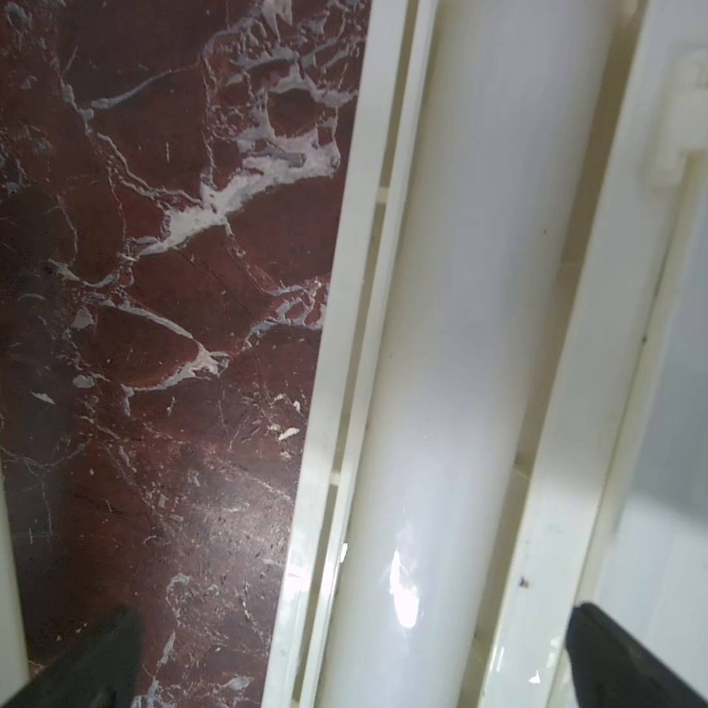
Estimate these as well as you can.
Camera view: the open dispenser at pixel (606, 347) left or right of the gripper?

Right

Quick check: fingertips to the open dispenser at pixel (606, 347), along the approach axis, how far?

2.1 inches

Up or down, going by the wrist camera, to point the end effector at the open dispenser at pixel (606, 347)?

Up

